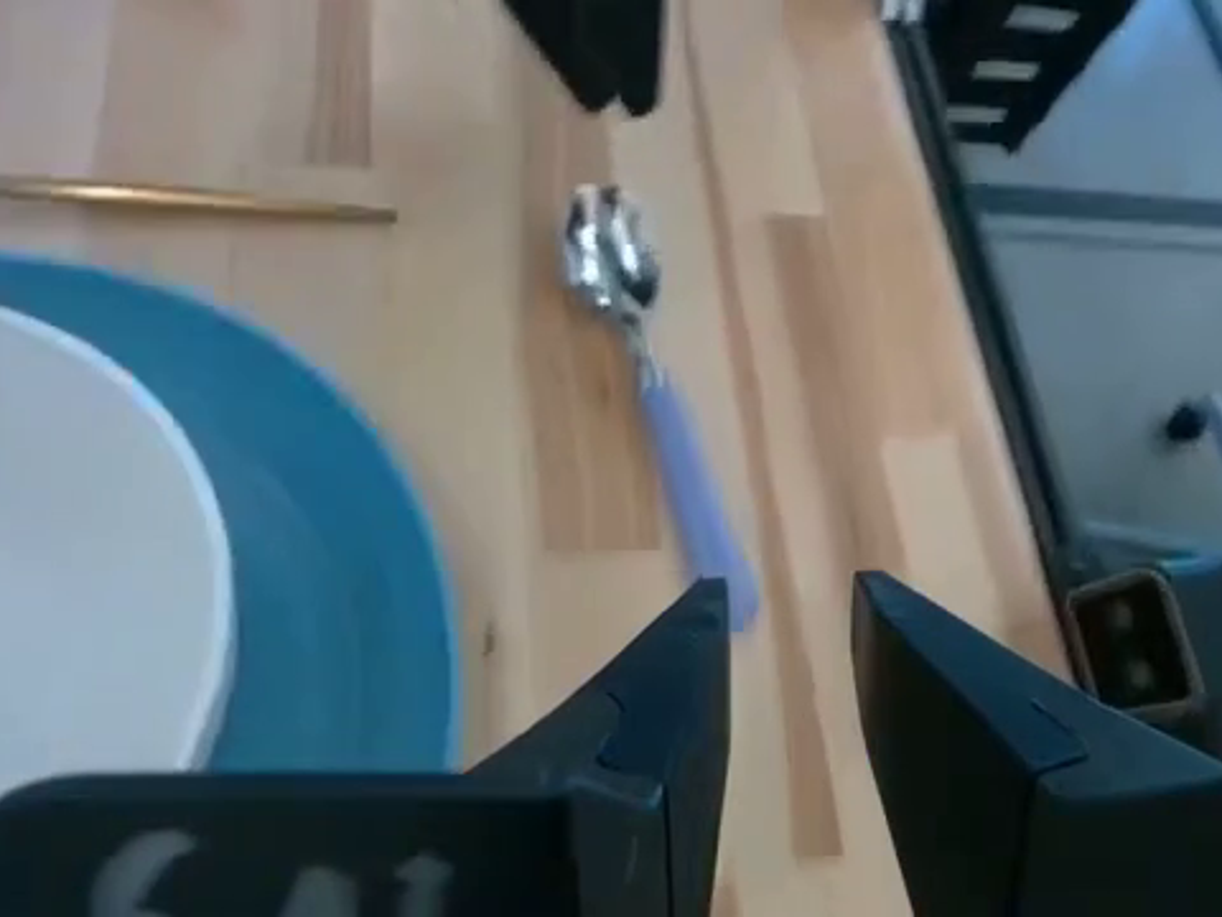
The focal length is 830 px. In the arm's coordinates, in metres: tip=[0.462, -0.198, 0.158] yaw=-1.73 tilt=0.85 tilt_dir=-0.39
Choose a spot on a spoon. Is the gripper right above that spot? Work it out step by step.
Spoon: at (653, 408)
Where the gripper would land: (615, 763)
Gap right in the image ~ 0.005 m
Gap up in the image ~ 0.114 m
Image right, in the arm's axes = (cos(yaw), sin(yaw)) = (cos(-1.73), sin(-1.73)) = (-0.159, -0.987)
Image up, in the arm's axes = (-sin(yaw), cos(yaw)) = (0.987, -0.159)
Move = gap right * image right + gap up * image up = 0.005 * (-0.159, -0.987) + 0.114 * (0.987, -0.159) = (0.112, -0.023) m
Goal = tip + move = (0.462, -0.198) + (0.112, -0.023) = (0.574, -0.221) m
Distance to move = sqrt(0.112**2 + (-0.023)**2) = 0.114 m
Lined up (within 0.02 m)? 0.114 >= 0.02, so no
